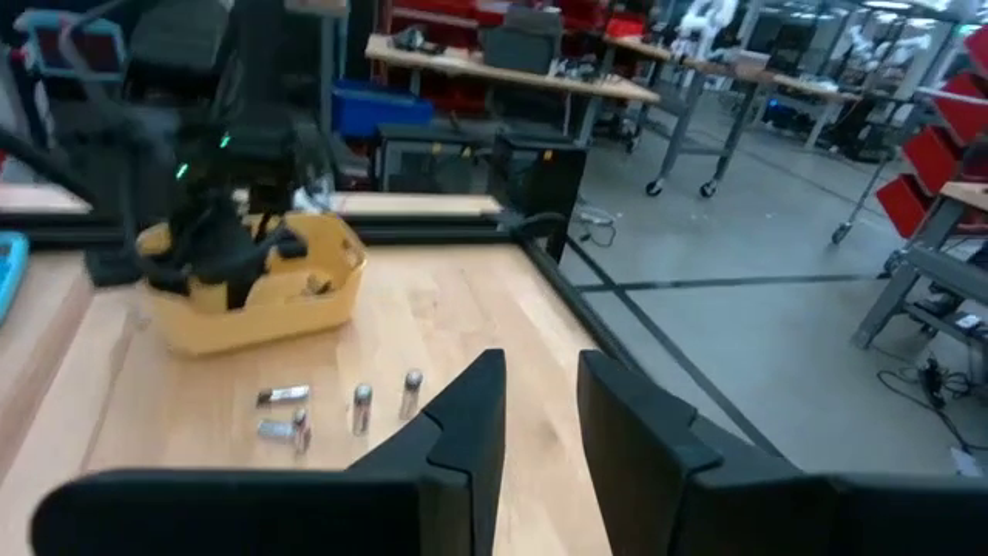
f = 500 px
Operator: How far should you strafe to line up with the yellow tray at pixel (283, 311) (inches)?
Robot: left by 8.8
Operator: what's the forward distance to the yellow tray at pixel (283, 311) from the fingertips along the gripper's pointing direction
Give it in inches. Just the number.
Robot: 14.0
